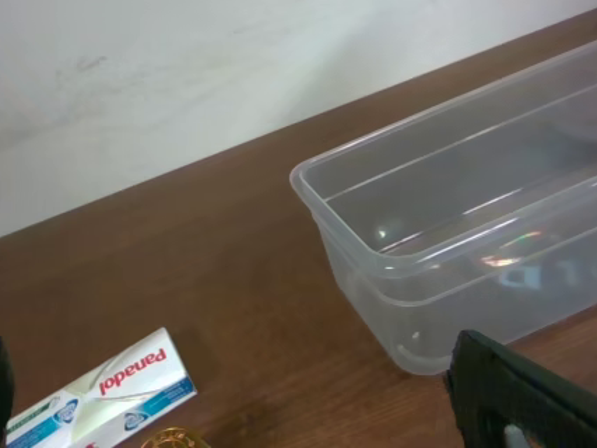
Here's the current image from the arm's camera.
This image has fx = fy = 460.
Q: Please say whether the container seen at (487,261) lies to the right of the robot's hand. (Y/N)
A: Y
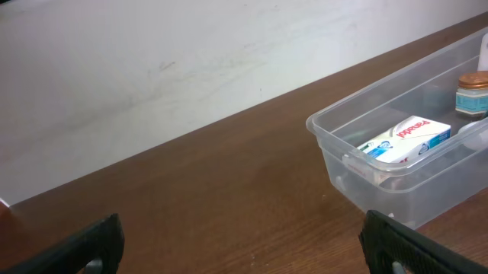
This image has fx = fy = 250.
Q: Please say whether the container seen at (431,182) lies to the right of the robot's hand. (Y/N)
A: Y
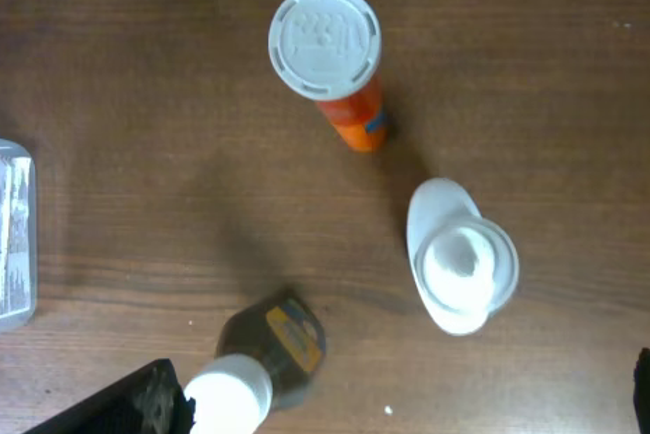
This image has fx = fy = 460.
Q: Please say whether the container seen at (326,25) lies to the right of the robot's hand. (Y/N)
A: N
